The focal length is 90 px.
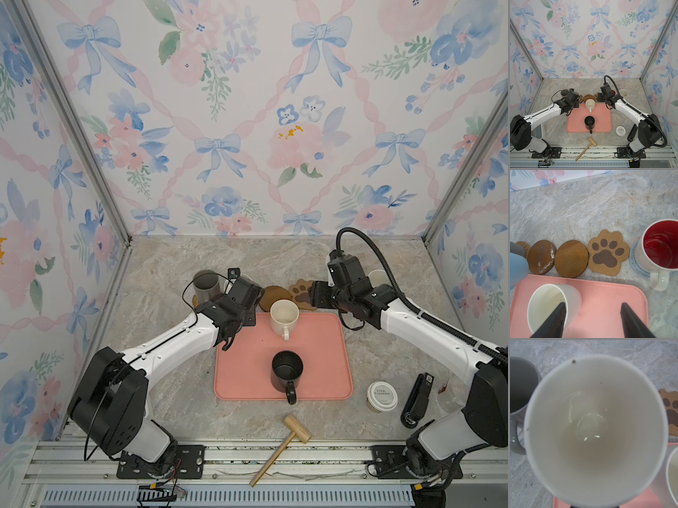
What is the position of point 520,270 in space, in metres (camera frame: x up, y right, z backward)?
(-0.035, -0.167, -0.212)

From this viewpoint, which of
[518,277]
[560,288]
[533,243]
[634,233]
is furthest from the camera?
[533,243]

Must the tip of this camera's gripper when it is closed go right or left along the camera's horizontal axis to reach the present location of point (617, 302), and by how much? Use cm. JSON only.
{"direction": "right", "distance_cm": 5.8}

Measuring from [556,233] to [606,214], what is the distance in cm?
17.9

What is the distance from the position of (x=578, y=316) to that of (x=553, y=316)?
0.198 metres

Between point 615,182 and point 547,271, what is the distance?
1.165ft

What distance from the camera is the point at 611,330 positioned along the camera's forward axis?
0.219 meters

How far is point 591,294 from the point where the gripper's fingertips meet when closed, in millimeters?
161

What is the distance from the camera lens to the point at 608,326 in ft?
0.728

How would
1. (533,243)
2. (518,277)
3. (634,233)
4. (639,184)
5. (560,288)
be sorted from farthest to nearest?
(533,243)
(639,184)
(634,233)
(518,277)
(560,288)

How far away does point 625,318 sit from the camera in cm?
8.1

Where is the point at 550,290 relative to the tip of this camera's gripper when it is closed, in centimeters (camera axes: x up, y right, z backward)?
(-2.3, -9.0, -10.6)

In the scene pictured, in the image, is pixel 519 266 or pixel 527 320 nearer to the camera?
pixel 527 320

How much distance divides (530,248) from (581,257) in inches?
8.19

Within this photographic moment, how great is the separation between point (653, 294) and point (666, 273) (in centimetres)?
8.4

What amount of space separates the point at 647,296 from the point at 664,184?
0.299m

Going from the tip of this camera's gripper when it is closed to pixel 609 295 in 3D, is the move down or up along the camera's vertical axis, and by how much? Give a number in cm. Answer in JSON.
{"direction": "down", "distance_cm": 4.7}

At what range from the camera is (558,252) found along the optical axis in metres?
0.295

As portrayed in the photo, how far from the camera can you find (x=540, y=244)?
12.51 inches

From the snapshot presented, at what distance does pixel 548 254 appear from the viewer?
0.987 ft

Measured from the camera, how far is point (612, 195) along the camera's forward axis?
311mm

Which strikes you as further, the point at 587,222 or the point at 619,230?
the point at 587,222

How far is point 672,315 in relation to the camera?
0.202m

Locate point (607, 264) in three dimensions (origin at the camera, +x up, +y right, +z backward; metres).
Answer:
(-0.026, 0.035, -0.255)

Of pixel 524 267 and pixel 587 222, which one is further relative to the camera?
pixel 587 222

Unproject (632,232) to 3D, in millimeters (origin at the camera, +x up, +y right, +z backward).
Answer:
(57, 107, -267)

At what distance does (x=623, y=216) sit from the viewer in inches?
11.19
